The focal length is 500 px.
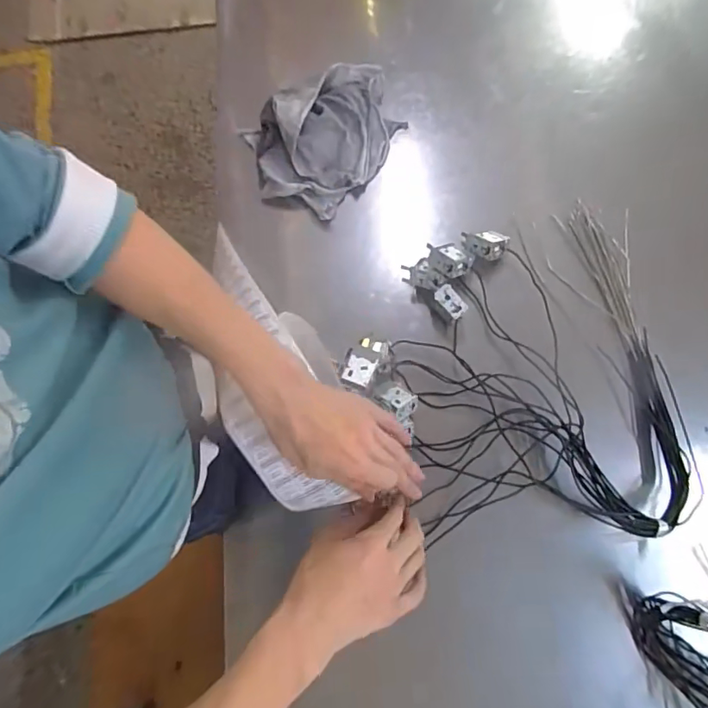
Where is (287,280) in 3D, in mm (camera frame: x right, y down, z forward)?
(-80, -94, 651)

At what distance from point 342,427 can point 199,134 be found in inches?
58.51

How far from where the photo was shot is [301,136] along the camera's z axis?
2.099ft

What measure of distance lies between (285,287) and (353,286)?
3.37 inches

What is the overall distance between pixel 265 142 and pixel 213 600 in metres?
1.202

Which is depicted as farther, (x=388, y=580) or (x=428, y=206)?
(x=428, y=206)

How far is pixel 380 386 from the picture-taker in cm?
57.6

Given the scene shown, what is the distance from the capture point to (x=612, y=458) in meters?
0.585

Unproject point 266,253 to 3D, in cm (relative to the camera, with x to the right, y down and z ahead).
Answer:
(-11.0, -13.2, 67.3)

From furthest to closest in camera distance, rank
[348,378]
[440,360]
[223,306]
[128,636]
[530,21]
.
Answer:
1. [128,636]
2. [530,21]
3. [440,360]
4. [348,378]
5. [223,306]

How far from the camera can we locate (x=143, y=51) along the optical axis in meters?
1.675

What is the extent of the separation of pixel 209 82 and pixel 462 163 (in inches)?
51.05

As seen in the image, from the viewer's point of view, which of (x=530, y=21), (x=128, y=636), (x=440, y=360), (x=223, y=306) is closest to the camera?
(x=223, y=306)

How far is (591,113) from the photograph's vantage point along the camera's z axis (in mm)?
655

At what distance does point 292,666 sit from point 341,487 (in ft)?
0.504

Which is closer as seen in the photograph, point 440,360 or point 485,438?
point 485,438

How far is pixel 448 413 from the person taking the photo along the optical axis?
0.590m

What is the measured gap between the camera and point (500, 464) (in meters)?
0.543

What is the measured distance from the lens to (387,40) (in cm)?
79.8

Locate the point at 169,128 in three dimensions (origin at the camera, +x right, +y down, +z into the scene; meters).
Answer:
(-0.565, -0.709, 1.633)

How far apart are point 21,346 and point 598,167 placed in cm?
66.5

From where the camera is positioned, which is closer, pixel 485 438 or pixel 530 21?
pixel 485 438

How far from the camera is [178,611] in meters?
1.398
